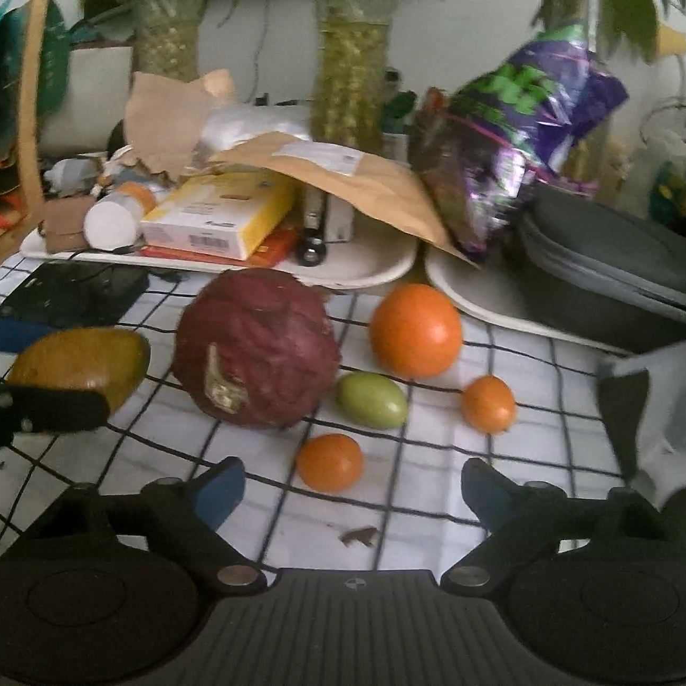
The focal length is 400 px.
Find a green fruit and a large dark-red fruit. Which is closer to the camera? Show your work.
Green fruit: at (371, 399), depth ≈ 18.6 cm
Large dark-red fruit: at (255, 346), depth ≈ 15.0 cm
Compare the depths: 15.0 < 18.6
Closer to the camera: large dark-red fruit
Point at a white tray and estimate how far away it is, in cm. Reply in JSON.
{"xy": [360, 272], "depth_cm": 28.6}
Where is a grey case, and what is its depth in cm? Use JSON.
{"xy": [624, 280], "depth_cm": 18.9}
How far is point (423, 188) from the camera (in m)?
0.30
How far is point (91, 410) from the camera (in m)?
0.13
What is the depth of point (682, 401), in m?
0.17
